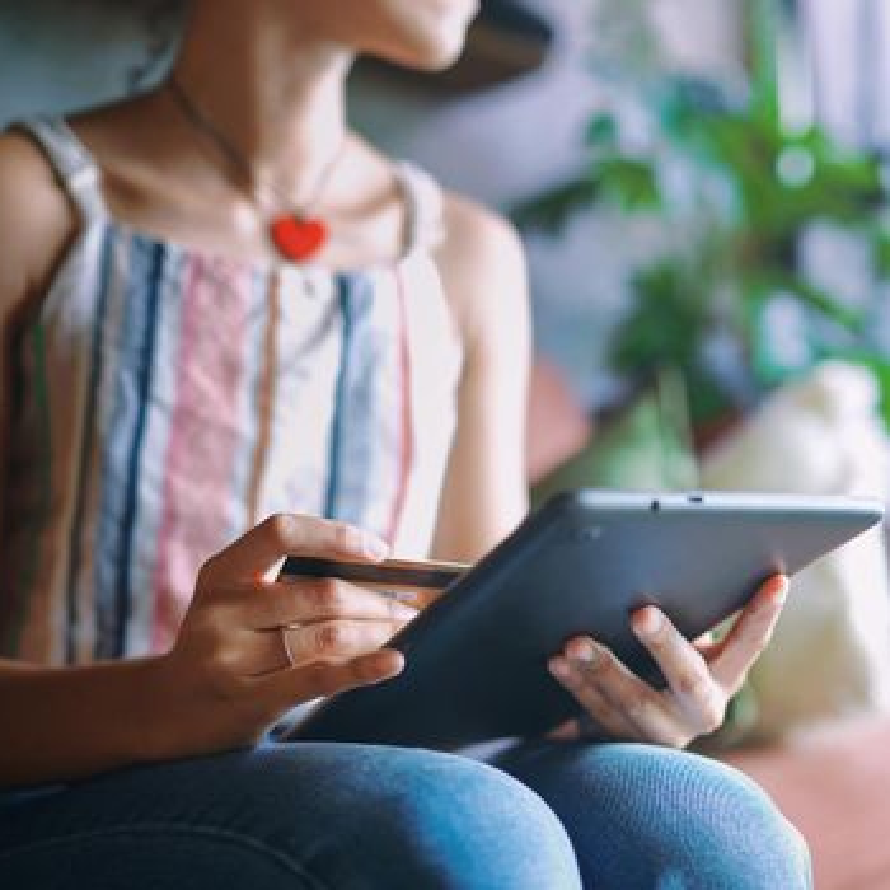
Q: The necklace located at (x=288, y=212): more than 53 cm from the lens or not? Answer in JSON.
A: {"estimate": true}
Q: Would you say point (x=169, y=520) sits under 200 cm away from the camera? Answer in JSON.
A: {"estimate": true}
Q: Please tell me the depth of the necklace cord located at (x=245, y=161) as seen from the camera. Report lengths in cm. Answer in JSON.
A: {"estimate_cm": 125.9}
